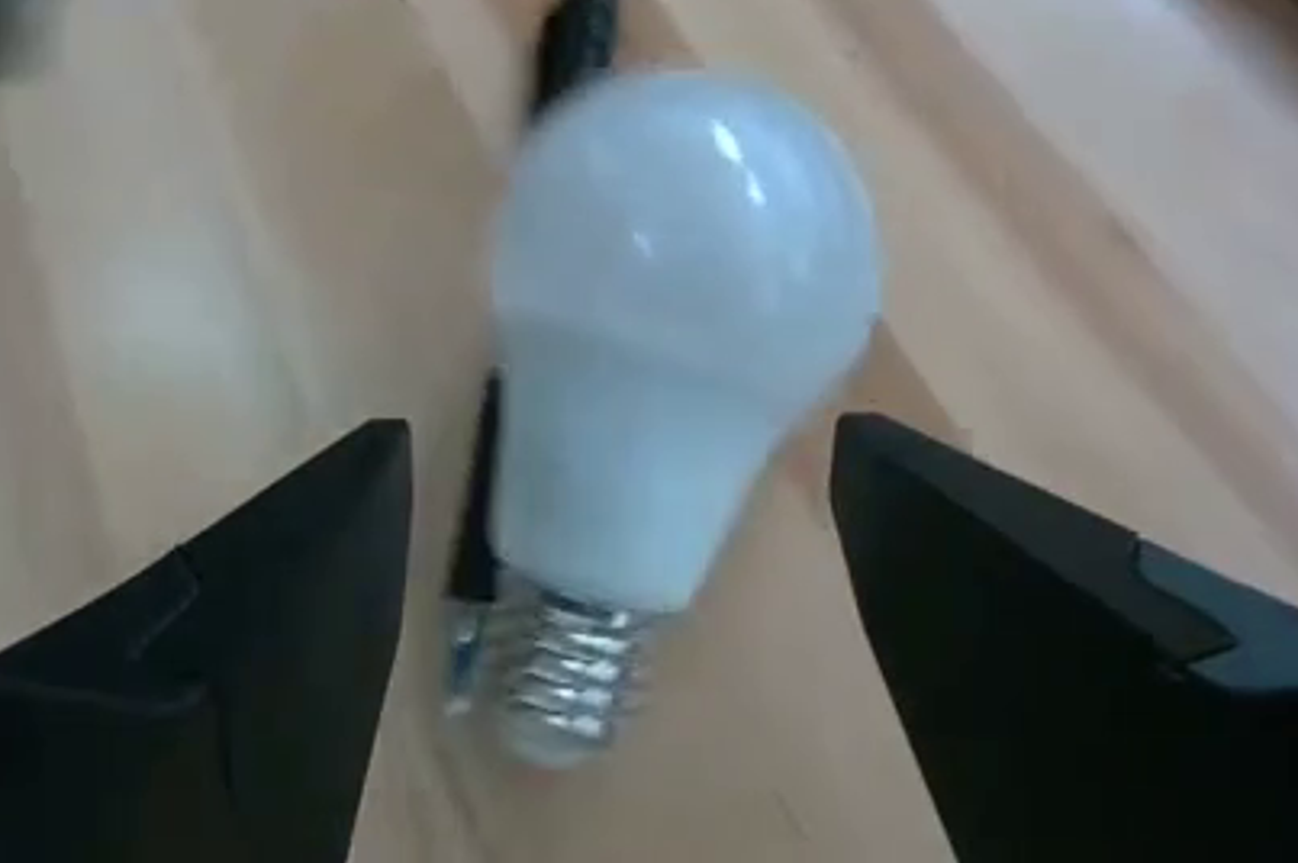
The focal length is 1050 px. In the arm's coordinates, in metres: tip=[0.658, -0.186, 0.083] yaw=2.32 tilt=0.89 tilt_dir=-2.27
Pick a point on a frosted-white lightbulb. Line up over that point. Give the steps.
Frosted-white lightbulb: pixel (665, 336)
Going straight down, the gripper lands at: (678, 559)
Gap right in the picture ≈ 0.000 m
Gap up in the picture ≈ 0.025 m
Picture right, in the arm's axes = (cos(yaw), sin(yaw)) = (cos(2.32), sin(2.32)) = (-0.681, 0.732)
Picture up, in the arm's axes = (-sin(yaw), cos(yaw)) = (-0.732, -0.681)
Move = gap right × picture right + gap up × picture up = 0.000 × (-0.681, 0.732) + 0.025 × (-0.732, -0.681) = (-0.018, -0.017) m
Goal = tip + move = (0.658, -0.186) + (-0.018, -0.017) = (0.640, -0.203) m
Distance to move = √((-0.018)² + (-0.017)²) = 0.025 m
Lined up before the move (within 0.02 m)? 0.025 ≥ 0.02, so no
